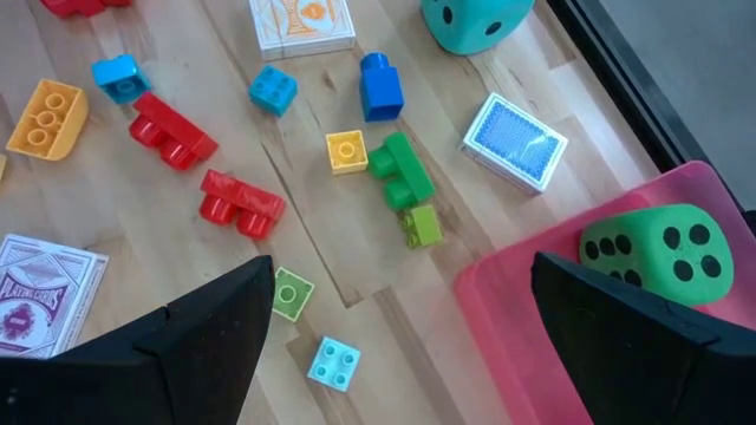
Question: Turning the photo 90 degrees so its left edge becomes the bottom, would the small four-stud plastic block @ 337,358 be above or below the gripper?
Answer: below

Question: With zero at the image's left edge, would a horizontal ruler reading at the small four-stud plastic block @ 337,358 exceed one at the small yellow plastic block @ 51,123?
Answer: yes

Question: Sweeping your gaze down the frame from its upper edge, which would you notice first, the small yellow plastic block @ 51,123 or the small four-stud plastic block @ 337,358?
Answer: the small yellow plastic block

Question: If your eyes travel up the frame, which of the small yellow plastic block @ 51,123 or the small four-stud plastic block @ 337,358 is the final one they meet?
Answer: the small yellow plastic block

